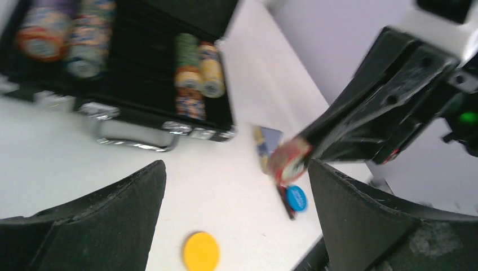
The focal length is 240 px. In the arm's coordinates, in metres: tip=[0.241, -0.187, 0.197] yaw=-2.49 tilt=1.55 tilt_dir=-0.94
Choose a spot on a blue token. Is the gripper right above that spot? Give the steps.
Blue token: pixel (296, 195)
Where the gripper would land: (139, 236)
Gap right in the image ~ 0.256 m
Gap up in the image ~ 0.111 m
Image right, in the arm's axes = (cos(yaw), sin(yaw)) = (cos(-2.49), sin(-2.49)) = (-0.795, -0.606)
Image up, in the arm's axes = (-sin(yaw), cos(yaw)) = (0.606, -0.795)
Move = gap right * image right + gap up * image up = 0.256 * (-0.795, -0.606) + 0.111 * (0.606, -0.795) = (-0.136, -0.243) m
Target = tip + move = (0.241, -0.187) + (-0.136, -0.243) = (0.105, -0.430) m
Distance to move = sqrt((-0.136)**2 + (-0.243)**2) = 0.278 m
Lined up (within 0.02 m)? 0.278 >= 0.02, so no
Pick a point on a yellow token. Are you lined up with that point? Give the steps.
Yellow token: pixel (201, 247)
Where the gripper would land: (139, 236)
Gap right in the image ~ 0.077 m
Gap up in the image ~ -0.001 m
Image right, in the arm's axes = (cos(yaw), sin(yaw)) = (cos(-2.49), sin(-2.49)) = (-0.795, -0.606)
Image up, in the arm's axes = (-sin(yaw), cos(yaw)) = (0.606, -0.795)
Move = gap right * image right + gap up * image up = 0.077 * (-0.795, -0.606) + (-0.001) * (0.606, -0.795) = (-0.062, -0.046) m
Target = tip + move = (0.241, -0.187) + (-0.062, -0.046) = (0.179, -0.233) m
Distance to move = sqrt((-0.062)**2 + (-0.046)**2) = 0.077 m
Lined up (within 0.02 m)? 0.077 >= 0.02, so no
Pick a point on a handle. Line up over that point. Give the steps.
Handle: pixel (103, 140)
Where the gripper would land: (139, 236)
Gap right in the image ~ -0.070 m
Gap up in the image ~ 0.098 m
Image right, in the arm's axes = (cos(yaw), sin(yaw)) = (cos(-2.49), sin(-2.49)) = (-0.795, -0.606)
Image up, in the arm's axes = (-sin(yaw), cos(yaw)) = (0.606, -0.795)
Move = gap right * image right + gap up * image up = -0.070 * (-0.795, -0.606) + 0.098 * (0.606, -0.795) = (0.115, -0.035) m
Target = tip + move = (0.241, -0.187) + (0.115, -0.035) = (0.356, -0.222) m
Distance to move = sqrt(0.115**2 + (-0.035)**2) = 0.120 m
Lined up to begin with (within 0.02 m)? 0.120 >= 0.02, so no
